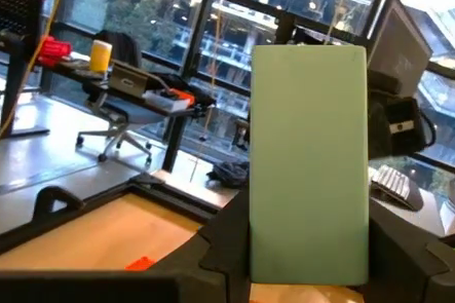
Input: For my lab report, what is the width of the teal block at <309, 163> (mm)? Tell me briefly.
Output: To fit around the teal block at <309, 163>, the fingers should spread 31 mm.
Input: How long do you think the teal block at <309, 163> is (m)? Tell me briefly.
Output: The overall length of the teal block at <309, 163> works out to 0.063 m.
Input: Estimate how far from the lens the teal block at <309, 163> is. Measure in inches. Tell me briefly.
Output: In this image, the depth of the teal block at <309, 163> is roughly 3.4 in.
